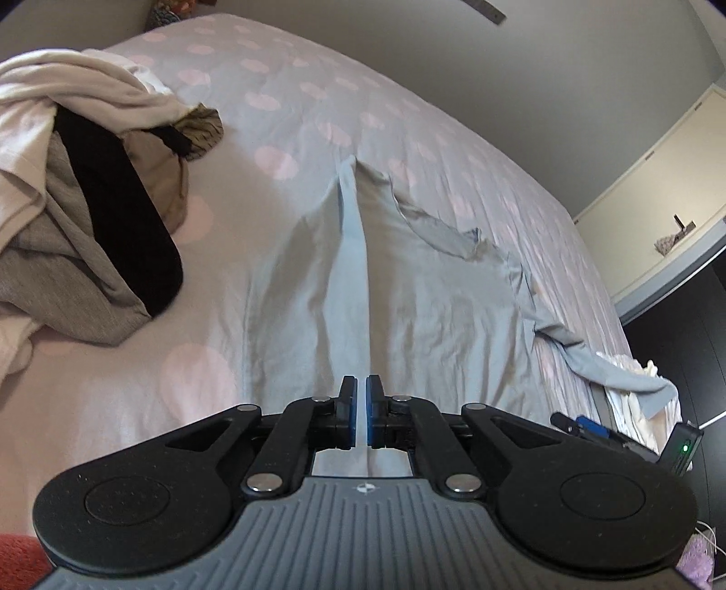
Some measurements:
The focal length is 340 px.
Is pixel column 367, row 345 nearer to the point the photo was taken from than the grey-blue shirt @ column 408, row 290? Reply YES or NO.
YES
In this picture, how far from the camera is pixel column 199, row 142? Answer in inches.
15 inches
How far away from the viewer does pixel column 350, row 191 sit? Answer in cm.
45 centimeters
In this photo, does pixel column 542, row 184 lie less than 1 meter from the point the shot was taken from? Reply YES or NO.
NO
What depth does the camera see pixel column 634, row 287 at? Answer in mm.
1680 millimeters
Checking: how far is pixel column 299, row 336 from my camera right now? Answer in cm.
33 centimeters
